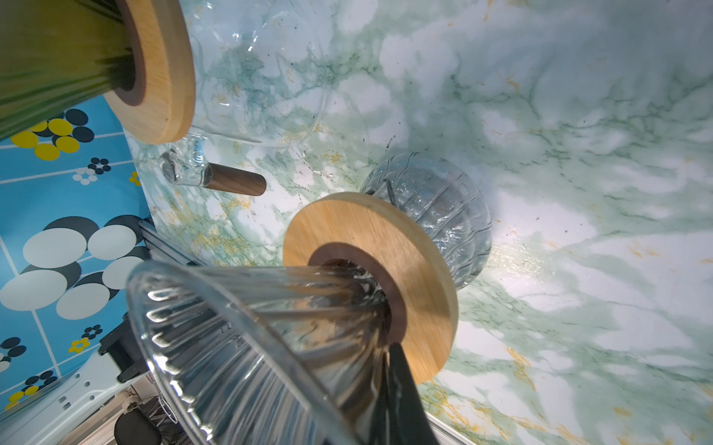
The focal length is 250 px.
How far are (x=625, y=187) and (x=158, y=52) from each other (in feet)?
0.82

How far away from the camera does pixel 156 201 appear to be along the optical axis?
49.8cm

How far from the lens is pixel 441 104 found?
0.18 metres

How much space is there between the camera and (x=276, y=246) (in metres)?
0.34

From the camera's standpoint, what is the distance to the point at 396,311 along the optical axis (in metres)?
0.11

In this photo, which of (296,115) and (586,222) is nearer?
(586,222)

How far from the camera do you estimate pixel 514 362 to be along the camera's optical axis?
0.21 metres

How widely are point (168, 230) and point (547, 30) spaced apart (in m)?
0.66

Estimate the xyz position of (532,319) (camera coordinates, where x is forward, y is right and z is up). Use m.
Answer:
(0.195, 0.121, -0.076)

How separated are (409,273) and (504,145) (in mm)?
115

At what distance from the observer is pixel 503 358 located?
21.9cm

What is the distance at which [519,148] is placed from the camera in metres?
0.16

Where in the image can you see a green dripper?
(57, 54)

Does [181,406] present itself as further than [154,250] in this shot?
No

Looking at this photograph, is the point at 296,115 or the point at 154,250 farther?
the point at 154,250

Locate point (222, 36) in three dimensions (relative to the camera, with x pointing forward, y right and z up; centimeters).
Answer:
(25.9, -16.2, 17.6)

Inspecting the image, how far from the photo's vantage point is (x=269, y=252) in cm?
35.1

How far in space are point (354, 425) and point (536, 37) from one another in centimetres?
18.8
